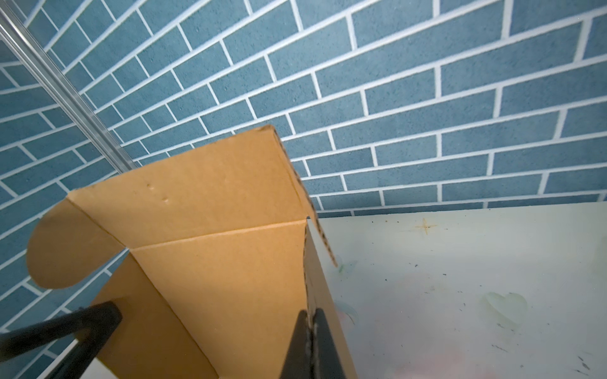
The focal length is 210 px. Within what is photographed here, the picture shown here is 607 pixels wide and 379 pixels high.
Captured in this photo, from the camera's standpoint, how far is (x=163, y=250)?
5.79 inches

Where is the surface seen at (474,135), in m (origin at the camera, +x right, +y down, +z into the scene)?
(0.226, -0.081, 0.292)

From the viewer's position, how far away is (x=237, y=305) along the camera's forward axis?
0.157 m

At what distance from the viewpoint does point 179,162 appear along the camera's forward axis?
0.350ft

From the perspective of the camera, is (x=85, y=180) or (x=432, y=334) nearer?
(x=432, y=334)

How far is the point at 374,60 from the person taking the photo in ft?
0.913

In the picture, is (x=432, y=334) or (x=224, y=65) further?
(x=224, y=65)

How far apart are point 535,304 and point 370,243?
0.639ft

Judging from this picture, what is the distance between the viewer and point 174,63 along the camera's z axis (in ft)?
1.226

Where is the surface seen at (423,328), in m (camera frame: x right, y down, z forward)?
(0.130, 0.138, 0.243)

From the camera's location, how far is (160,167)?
110 mm

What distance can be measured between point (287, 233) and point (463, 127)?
300 mm

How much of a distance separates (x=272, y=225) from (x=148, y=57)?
452 mm

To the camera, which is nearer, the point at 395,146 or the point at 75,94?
the point at 395,146

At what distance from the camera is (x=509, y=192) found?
1.053 feet

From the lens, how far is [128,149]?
1.831 feet

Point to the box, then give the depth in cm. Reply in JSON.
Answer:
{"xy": [223, 262], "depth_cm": 14.1}

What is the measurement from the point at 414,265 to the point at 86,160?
2.446ft
